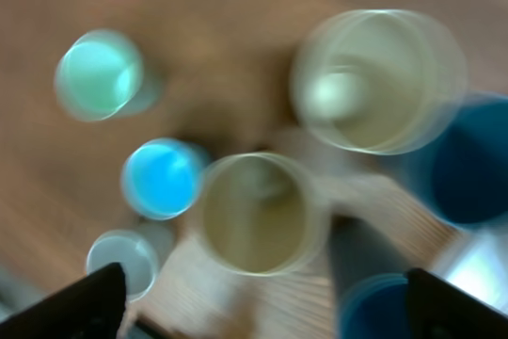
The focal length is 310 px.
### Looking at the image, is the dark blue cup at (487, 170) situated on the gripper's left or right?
Right

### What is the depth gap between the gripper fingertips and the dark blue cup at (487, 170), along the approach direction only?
0.142m

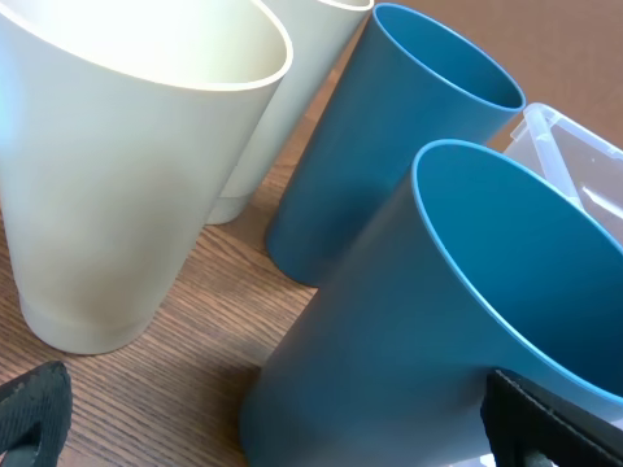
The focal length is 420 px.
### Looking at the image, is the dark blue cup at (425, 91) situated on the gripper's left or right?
Right

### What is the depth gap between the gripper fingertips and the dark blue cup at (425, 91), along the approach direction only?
0.128m

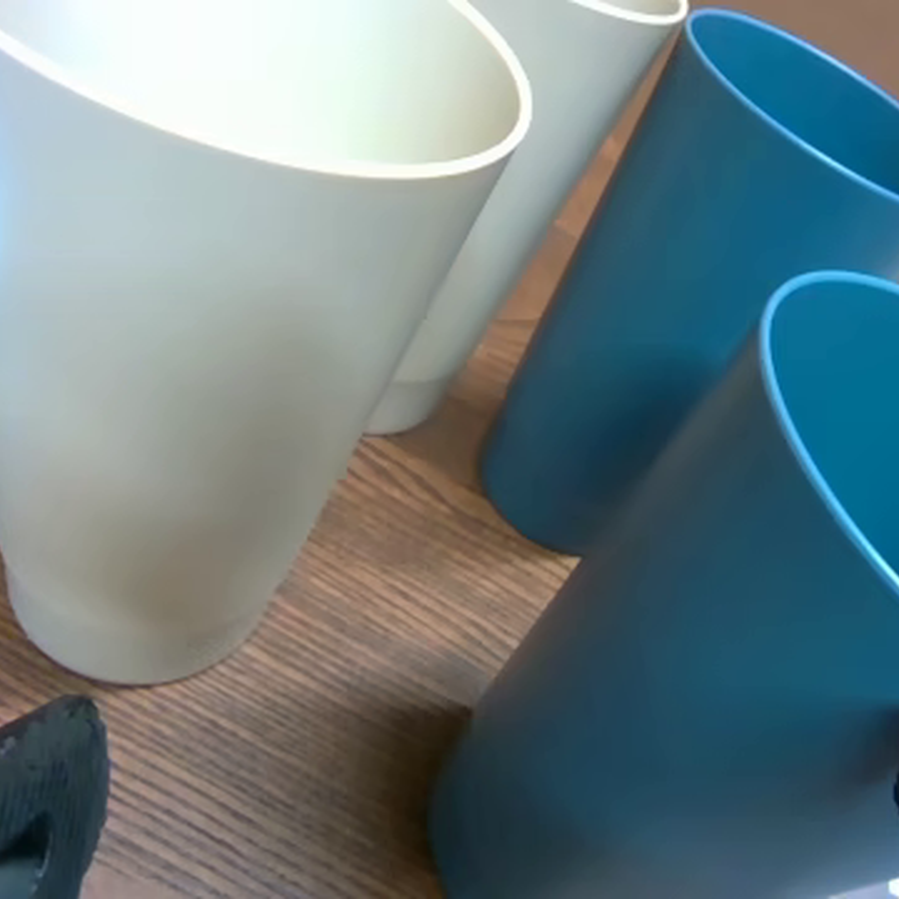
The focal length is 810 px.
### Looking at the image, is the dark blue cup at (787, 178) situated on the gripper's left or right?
Right

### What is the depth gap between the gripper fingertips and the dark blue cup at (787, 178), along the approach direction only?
0.128m

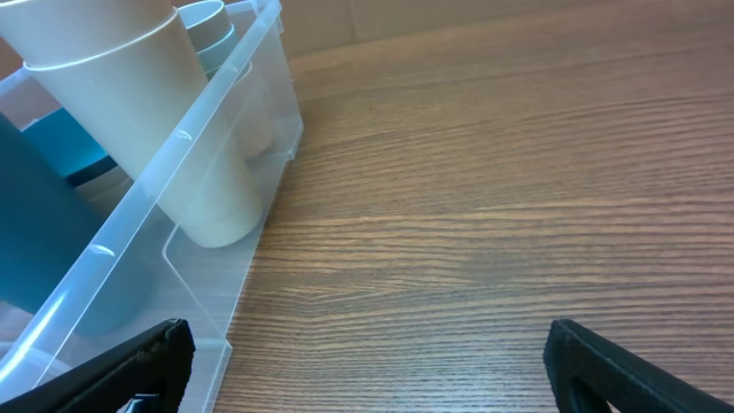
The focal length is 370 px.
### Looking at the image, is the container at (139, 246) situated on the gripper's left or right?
Left

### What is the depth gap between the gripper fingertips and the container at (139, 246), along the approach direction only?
0.078m

